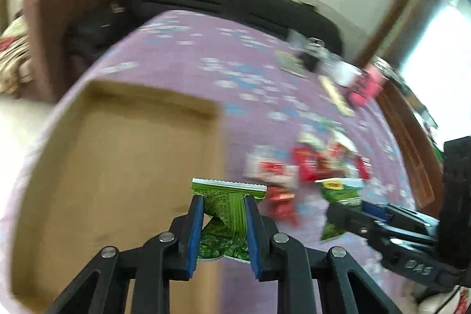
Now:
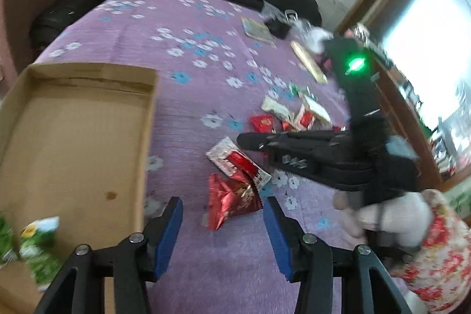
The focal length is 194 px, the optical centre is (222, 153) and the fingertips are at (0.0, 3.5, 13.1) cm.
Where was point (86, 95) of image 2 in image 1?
[146, 115]
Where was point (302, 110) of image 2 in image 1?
[331, 143]
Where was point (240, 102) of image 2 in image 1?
[282, 134]
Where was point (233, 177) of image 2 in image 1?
[277, 198]
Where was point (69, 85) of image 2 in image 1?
[130, 104]
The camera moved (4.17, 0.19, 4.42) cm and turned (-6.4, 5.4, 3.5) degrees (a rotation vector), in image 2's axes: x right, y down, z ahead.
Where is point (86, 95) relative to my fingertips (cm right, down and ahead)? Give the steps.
Match in image 1: (146, 115)
Lens distortion: too large to triangulate
Depth by eye ≈ 19.1 cm
Right of the camera ≈ -17.1 cm
Down from the camera ≈ -7.3 cm
From the fingertips = (right, down, depth) - fingertips = (-17.1, -7.3, 19.1) - (0.0, 3.5, 13.1) = (-17.1, -10.8, 6.0) cm
If I closed now, would that point be between the fingertips? no
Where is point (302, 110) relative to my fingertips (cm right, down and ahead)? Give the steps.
Match in image 1: (331, 143)
Lens distortion: too large to triangulate
Depth by eye ≈ 29.6 cm
Right of the camera ≈ 13.2 cm
Down from the camera ≈ -7.0 cm
From the fingertips = (right, down, depth) - fingertips = (13.2, -7.0, 29.6) - (0.0, 3.5, 13.1) = (13.2, -10.5, 16.5) cm
If I closed now, would that point be between the fingertips? no
